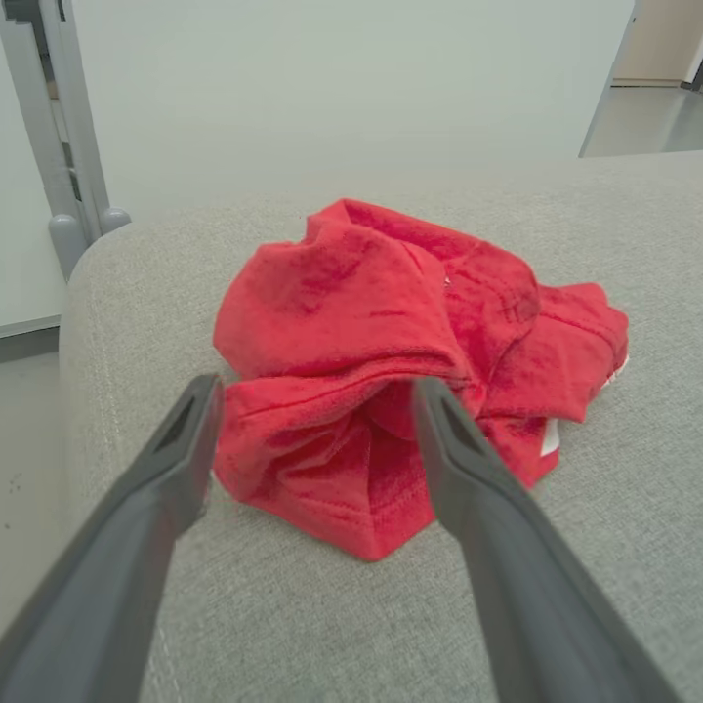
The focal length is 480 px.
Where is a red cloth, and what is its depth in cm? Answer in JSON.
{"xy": [385, 304], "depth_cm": 16.5}
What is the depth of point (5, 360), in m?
0.770
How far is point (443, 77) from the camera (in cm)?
77.5
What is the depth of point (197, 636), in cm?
17.6
